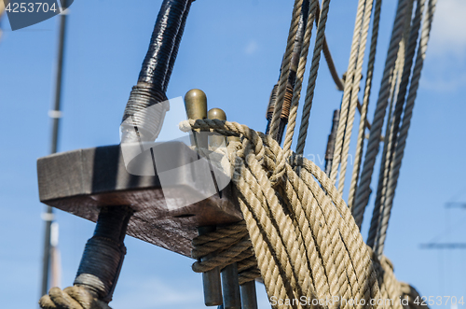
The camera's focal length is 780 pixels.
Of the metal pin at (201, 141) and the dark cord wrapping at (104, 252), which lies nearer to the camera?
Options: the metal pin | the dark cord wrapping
the dark cord wrapping
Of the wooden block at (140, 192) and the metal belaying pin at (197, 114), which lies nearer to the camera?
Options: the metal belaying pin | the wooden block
the wooden block
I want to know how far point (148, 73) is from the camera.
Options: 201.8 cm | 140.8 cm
140.8 cm
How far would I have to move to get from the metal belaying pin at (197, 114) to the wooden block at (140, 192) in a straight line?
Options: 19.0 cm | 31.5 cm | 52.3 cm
31.5 cm
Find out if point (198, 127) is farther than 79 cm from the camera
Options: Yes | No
Yes
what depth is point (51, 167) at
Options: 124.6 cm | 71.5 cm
124.6 cm
